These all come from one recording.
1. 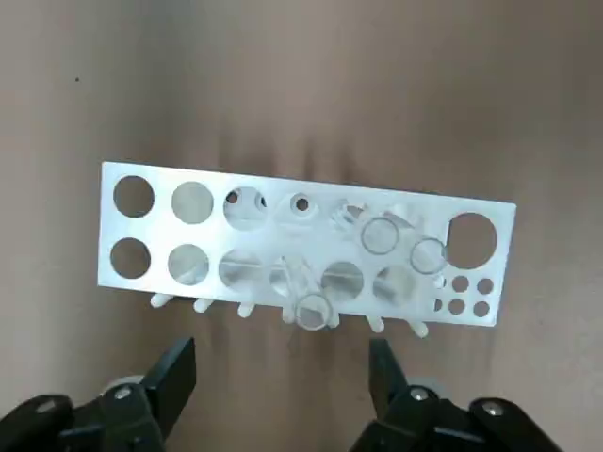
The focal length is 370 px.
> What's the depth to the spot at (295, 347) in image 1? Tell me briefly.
304 millimetres.
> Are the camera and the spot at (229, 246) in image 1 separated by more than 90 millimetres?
Yes
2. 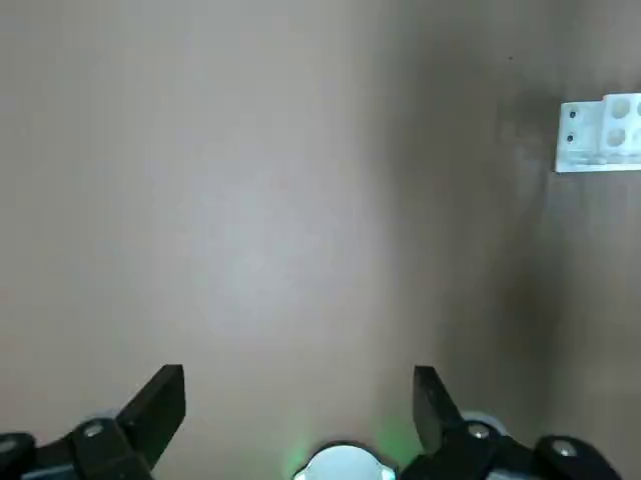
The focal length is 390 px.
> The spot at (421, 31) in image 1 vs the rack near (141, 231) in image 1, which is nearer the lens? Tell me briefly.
The rack near (141, 231) in image 1 is nearer.
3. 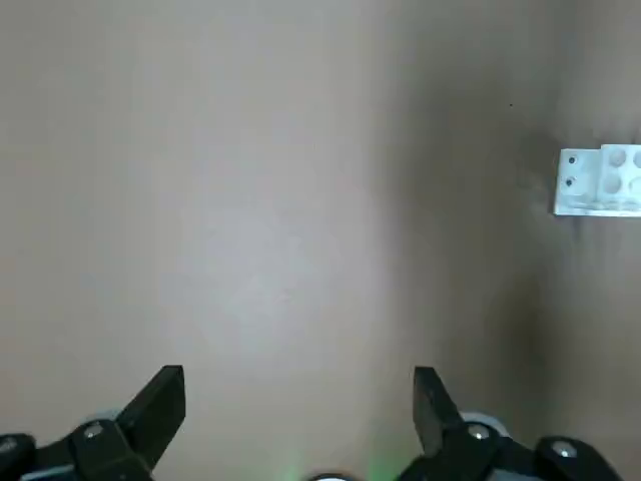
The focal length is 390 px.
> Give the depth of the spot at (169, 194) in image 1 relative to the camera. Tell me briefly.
Looks like 193 millimetres.
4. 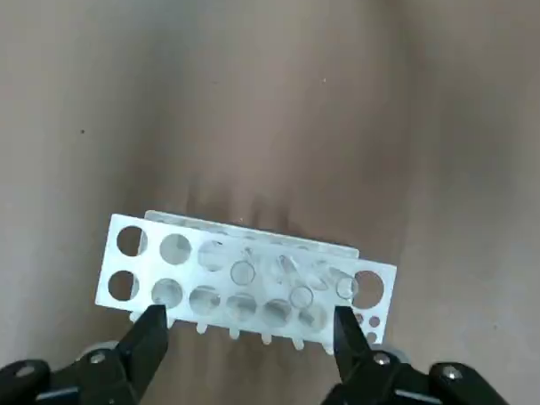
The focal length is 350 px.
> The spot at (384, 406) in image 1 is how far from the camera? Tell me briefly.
Roughly 112 millimetres.
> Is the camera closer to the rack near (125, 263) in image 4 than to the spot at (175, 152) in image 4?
Yes
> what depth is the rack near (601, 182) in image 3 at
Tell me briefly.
502 millimetres.
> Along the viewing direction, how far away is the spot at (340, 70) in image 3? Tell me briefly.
Estimated at 575 millimetres.
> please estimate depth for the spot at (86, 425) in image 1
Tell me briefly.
Somewhere near 96 millimetres.
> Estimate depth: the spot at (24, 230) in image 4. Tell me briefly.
341 millimetres or so.
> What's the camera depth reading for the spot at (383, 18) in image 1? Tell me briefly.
272 millimetres from the camera.
